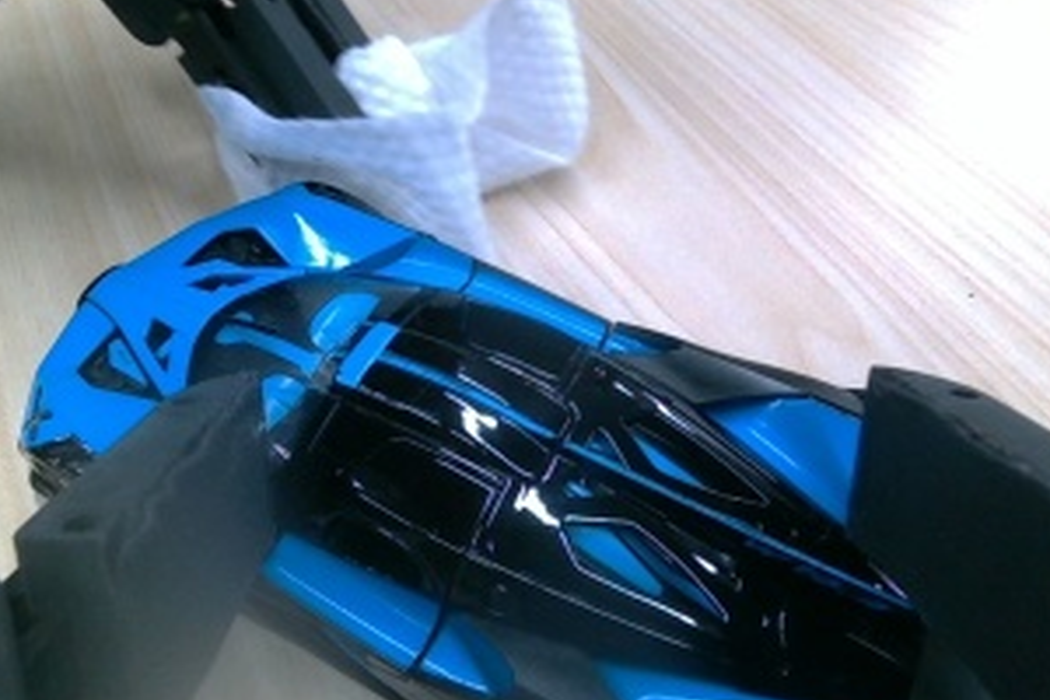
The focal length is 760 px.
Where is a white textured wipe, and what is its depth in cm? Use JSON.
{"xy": [484, 127], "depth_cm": 16.8}
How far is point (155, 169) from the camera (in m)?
0.18
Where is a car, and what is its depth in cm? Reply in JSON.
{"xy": [568, 561], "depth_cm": 9.2}
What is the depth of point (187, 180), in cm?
17.8
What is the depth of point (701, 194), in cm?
17.4
